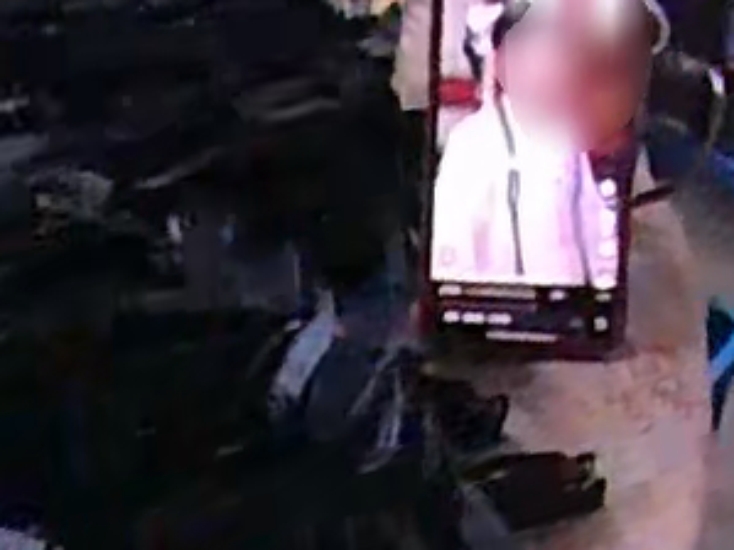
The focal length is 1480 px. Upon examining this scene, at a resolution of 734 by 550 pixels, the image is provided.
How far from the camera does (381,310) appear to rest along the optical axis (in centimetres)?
50.6

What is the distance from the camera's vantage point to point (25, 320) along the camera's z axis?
423mm

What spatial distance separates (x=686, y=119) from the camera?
68.85 inches

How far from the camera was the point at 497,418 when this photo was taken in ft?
1.59

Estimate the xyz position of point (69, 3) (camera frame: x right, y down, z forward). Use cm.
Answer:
(-11.0, -10.0, 55.5)

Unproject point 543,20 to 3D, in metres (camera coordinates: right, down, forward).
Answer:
(0.063, -0.090, 0.525)

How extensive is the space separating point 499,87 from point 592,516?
0.530 feet

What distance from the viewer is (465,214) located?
1.738ft

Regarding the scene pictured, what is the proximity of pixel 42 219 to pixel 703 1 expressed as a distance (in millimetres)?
1316

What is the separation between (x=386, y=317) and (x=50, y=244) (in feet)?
0.39

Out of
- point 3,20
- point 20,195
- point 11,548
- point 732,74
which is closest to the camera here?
point 11,548

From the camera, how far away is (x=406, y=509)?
42.1 cm

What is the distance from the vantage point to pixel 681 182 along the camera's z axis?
176.4 centimetres

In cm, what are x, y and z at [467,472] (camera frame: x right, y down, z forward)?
(3.1, 6.1, 45.4)

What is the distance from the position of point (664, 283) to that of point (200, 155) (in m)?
0.20

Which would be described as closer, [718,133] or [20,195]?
[20,195]

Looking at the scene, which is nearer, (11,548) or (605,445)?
(11,548)

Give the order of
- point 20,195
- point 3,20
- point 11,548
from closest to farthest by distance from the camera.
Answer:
1. point 11,548
2. point 20,195
3. point 3,20

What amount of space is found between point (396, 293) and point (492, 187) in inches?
2.09

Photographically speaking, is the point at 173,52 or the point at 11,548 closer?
the point at 11,548

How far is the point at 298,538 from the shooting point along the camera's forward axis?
40.4cm

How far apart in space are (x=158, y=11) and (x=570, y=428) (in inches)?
9.18

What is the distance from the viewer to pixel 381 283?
0.51 m
